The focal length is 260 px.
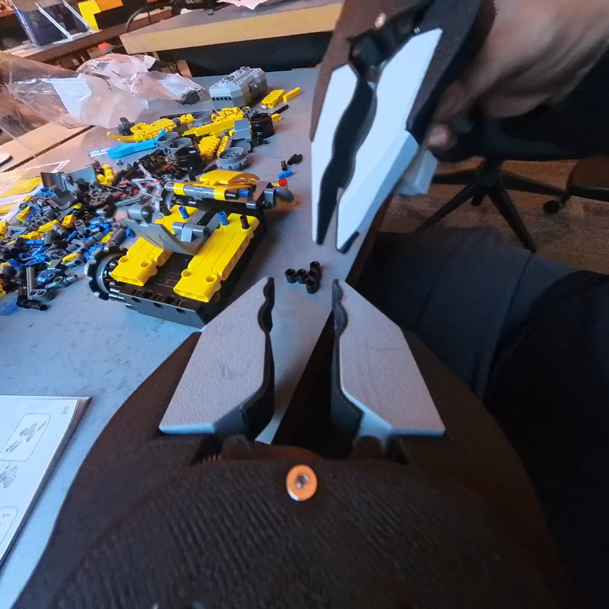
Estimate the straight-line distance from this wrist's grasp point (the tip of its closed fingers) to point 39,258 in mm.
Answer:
257

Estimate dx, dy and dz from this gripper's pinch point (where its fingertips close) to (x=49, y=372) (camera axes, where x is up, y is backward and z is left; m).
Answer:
(-0.059, -0.014, 0.166)

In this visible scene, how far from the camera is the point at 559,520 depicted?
0.389ft

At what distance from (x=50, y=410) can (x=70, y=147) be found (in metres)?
0.500

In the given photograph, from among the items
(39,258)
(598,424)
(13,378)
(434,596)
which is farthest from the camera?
(39,258)

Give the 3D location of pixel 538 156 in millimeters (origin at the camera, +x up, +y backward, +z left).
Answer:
(298, -515, -472)

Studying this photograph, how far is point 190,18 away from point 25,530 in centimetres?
94.5

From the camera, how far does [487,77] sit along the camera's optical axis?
13.3 cm

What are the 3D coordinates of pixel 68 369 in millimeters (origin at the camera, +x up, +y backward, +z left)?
(-42, -166, 154)

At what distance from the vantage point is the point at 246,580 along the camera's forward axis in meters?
0.039

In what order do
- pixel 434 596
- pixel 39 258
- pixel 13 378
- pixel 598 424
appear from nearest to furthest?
pixel 434 596, pixel 598 424, pixel 13 378, pixel 39 258

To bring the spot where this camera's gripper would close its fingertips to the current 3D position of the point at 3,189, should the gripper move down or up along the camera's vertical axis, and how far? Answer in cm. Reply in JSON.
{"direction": "up", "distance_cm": 14.9}

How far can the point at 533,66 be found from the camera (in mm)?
135

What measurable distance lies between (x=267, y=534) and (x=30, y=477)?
0.533 ft

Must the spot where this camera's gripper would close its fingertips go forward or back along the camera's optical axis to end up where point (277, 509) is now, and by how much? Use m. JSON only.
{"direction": "back", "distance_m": 0.106}

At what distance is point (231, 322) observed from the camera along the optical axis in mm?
98

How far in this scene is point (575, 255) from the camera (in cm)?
94.3

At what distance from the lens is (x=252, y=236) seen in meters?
0.181

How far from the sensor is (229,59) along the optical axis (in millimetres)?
577

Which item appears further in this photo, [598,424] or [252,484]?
[598,424]

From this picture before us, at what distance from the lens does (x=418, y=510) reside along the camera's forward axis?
4.6 centimetres

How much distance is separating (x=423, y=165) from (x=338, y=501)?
172 millimetres

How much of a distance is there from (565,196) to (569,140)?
1.243 m

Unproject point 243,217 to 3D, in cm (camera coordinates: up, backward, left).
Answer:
(5.8, -17.1, 4.1)

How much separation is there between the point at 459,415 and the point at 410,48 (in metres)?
0.156

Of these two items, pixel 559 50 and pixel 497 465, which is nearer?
pixel 497 465

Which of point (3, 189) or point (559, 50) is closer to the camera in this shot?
point (559, 50)
